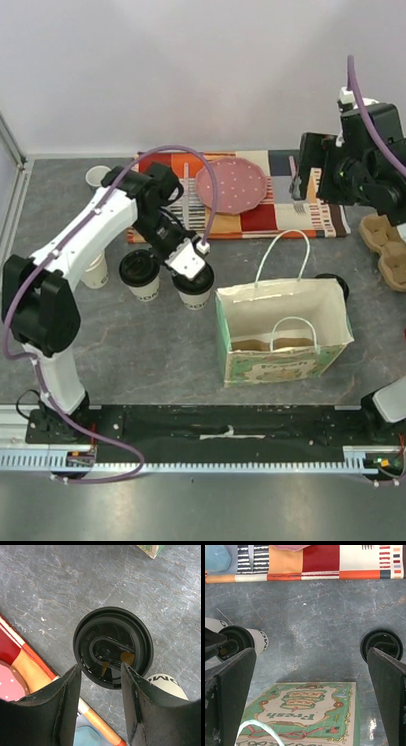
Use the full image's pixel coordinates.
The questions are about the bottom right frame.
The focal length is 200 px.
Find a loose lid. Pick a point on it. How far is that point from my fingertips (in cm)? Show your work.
Where the fingertips would meet: at (311, 651), depth ≈ 14.9 cm
Loose lid: at (382, 644), depth ≈ 42.6 cm
Ahead = object depth − fingertip depth = 42.6 − 14.9 = 27.7 cm
Right of the fingertips ≈ 14.8 cm
Down from the fingertips ≈ 2.4 cm
Total distance = √(ahead² + right² + down²) = √(27.7² + 14.8² + 2.4²) = 31.5 cm
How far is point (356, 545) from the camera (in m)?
0.47
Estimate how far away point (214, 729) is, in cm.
8.8
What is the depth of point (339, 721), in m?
0.30
